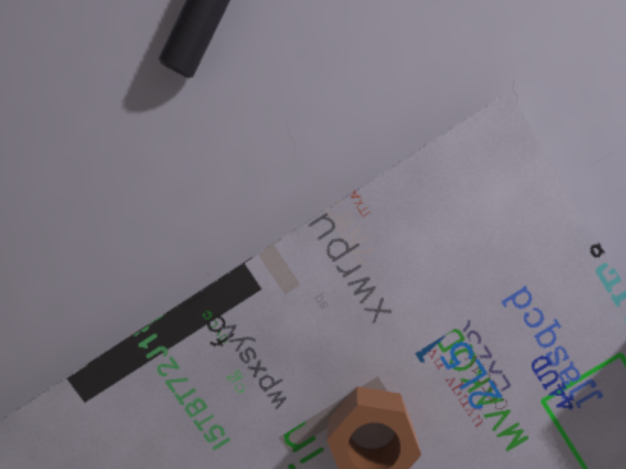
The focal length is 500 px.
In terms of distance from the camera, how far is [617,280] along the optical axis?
15.4 cm

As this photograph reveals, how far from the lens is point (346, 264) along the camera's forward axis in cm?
16.0

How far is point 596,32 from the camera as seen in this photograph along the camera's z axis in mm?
158

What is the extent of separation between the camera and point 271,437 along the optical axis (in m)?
0.168

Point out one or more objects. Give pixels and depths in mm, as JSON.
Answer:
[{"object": "nut", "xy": [375, 460], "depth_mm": 159}, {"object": "book", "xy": [395, 309], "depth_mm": 160}]

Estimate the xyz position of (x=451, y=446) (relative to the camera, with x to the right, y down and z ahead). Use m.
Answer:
(0.047, 0.072, 0.164)

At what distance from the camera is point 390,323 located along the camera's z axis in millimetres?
161

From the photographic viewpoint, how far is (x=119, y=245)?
0.584 feet

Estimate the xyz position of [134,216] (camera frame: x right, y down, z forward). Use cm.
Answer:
(-6.1, -0.6, 17.6)

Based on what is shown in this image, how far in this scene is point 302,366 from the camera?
165 mm

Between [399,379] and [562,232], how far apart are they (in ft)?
0.234

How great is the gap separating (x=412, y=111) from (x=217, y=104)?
6.6 centimetres

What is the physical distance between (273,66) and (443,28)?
5.8 centimetres

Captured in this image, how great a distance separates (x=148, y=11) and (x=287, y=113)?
0.056m

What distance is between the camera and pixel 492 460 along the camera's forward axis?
16.4cm
